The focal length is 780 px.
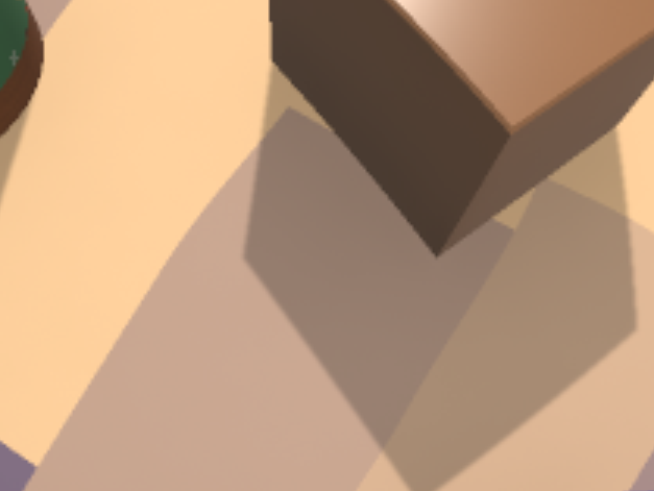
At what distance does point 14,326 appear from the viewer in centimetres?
16.9

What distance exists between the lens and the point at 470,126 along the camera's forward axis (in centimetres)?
13.1

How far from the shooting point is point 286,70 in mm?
190

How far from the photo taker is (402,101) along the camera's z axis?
0.15 meters

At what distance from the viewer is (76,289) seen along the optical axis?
0.568 ft

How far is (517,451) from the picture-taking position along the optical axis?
0.17m

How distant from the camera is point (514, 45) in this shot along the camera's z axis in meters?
0.13
